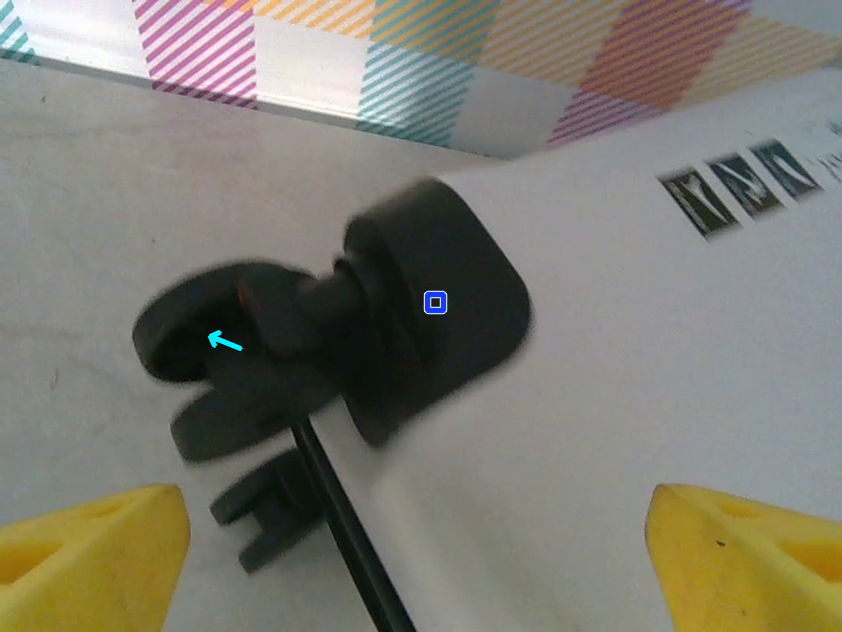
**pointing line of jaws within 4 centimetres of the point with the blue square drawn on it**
yes

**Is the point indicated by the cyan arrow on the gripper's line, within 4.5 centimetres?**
no

